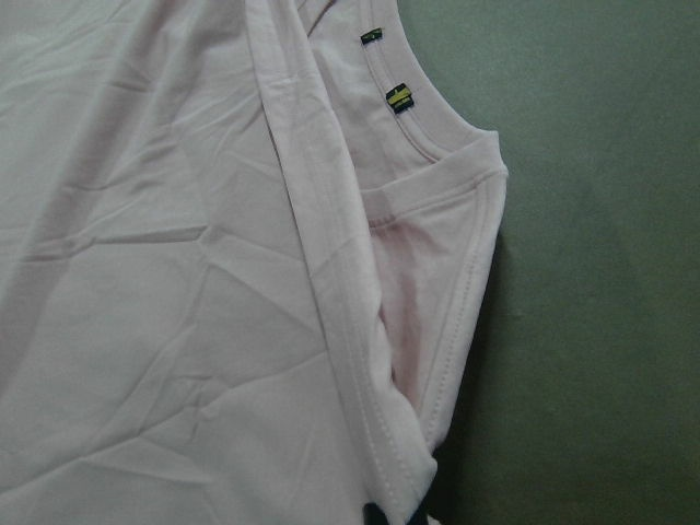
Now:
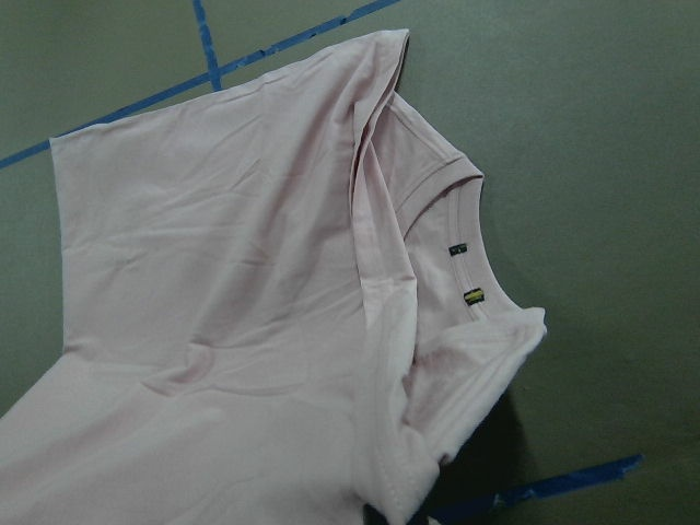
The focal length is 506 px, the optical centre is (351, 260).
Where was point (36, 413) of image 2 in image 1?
out of view
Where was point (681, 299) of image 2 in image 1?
out of view
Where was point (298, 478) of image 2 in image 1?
out of view
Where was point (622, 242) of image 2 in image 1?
out of view
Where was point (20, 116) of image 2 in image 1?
out of view
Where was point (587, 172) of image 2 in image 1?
out of view
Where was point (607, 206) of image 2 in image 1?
out of view
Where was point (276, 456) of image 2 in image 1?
out of view
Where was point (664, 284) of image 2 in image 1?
out of view
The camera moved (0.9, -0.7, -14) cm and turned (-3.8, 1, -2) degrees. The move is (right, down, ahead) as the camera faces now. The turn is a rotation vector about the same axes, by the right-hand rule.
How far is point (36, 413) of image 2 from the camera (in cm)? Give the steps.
Same point in image 1: out of view, so can't triangulate
Estimated depth ≈ 38.8 cm
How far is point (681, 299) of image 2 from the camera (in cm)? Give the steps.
Same point in image 1: out of view, so can't triangulate
Estimated depth ≈ 32.1 cm
